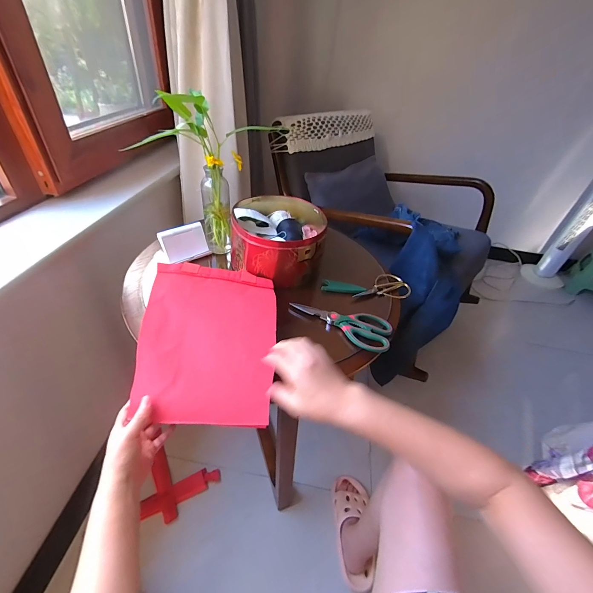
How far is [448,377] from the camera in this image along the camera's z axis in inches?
49.91

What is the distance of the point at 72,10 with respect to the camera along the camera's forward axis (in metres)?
0.93

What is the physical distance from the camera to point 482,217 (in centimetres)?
131.2

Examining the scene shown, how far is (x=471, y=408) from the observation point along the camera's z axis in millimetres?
1232

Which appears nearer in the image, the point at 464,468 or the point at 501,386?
the point at 464,468

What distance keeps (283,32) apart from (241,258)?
4.945 ft

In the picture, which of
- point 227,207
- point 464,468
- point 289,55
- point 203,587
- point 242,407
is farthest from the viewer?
point 289,55

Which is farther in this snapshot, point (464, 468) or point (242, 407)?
point (242, 407)

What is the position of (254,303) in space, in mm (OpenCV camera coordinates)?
(-76, 12, 538)

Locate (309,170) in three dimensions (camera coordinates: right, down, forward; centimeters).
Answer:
(4.8, -47.7, 113.3)

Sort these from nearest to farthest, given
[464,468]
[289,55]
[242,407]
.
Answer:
[464,468] → [242,407] → [289,55]

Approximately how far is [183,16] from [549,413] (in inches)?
67.65

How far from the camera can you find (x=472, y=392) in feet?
4.11

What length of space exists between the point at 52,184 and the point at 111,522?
675 millimetres

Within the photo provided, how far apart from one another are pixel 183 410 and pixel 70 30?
4.178 feet

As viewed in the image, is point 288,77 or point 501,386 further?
point 288,77

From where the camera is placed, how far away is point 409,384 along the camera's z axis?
126.7 centimetres

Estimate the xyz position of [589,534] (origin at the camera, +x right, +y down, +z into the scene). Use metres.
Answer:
(0.744, 0.603, 0.758)

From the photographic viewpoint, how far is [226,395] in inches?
17.81

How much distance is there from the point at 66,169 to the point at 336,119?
953 mm

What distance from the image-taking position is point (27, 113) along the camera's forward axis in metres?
0.57

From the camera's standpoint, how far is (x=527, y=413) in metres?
1.18

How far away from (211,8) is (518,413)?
1631 millimetres
